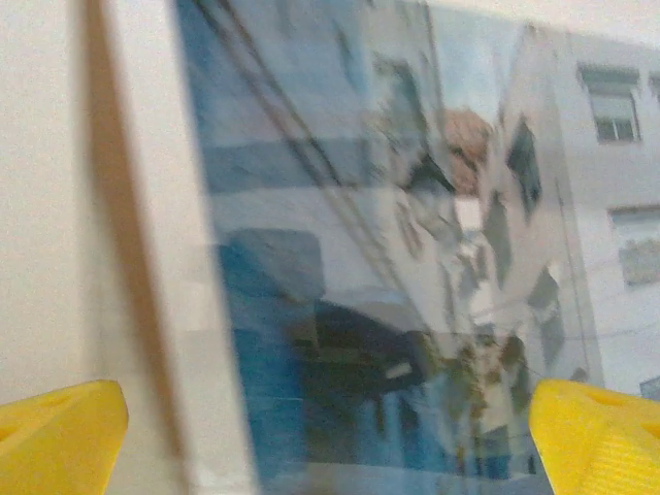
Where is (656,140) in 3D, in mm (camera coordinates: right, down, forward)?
(156, -51, 188)

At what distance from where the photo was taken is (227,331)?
0.396 feet

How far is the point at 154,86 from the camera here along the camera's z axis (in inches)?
4.53

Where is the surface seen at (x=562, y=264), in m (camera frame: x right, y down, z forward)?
(0.099, 0.007, 0.167)

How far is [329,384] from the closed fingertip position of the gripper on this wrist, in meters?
0.039

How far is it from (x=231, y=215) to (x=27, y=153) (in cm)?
5.5

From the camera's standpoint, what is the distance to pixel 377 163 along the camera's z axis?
13.9 centimetres

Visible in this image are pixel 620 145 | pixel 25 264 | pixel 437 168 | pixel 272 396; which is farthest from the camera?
pixel 620 145

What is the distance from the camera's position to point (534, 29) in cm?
16.4

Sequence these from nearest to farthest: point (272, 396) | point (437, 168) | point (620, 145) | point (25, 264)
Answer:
point (25, 264), point (272, 396), point (437, 168), point (620, 145)

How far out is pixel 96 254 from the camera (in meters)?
0.109

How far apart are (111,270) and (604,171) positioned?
0.648 feet

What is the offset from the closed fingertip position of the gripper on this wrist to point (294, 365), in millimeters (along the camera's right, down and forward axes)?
(-10, 1, 34)

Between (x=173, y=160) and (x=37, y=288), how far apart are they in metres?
0.049

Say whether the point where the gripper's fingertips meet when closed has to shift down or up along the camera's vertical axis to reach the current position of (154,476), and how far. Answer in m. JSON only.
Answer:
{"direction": "down", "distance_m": 0.029}

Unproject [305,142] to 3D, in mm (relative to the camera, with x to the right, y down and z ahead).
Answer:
(-6, -34, 130)

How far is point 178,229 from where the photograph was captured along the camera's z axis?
117 millimetres

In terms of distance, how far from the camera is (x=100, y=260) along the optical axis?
110mm

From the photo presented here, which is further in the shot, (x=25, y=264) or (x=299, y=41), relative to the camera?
(x=299, y=41)

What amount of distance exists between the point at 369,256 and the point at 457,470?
0.086m

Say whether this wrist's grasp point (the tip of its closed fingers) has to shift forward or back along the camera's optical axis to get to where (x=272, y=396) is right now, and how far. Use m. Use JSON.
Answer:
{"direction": "forward", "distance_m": 0.032}

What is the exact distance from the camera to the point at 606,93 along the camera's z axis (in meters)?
0.178

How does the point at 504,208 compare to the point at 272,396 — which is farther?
the point at 504,208

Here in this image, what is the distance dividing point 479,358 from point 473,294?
24mm

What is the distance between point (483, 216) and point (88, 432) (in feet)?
0.456

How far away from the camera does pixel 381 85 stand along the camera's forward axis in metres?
0.140
